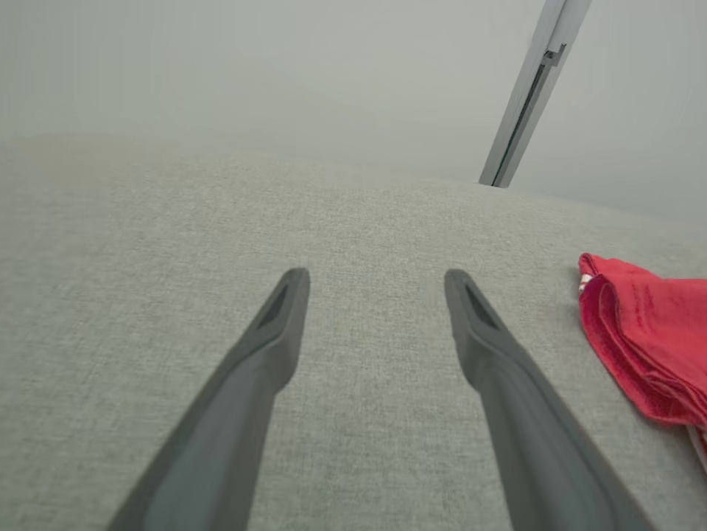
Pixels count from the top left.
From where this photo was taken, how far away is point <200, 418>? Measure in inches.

Roughly 2.5 in from the viewpoint.

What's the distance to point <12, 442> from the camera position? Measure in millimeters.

Maybe 140 mm.

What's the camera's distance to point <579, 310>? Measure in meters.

Close to 0.219 m.

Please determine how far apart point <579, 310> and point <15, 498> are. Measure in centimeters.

That's roughly 28.1 cm.

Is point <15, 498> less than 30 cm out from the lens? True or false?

True

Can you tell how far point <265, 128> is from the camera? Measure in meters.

Maybe 0.676 m.

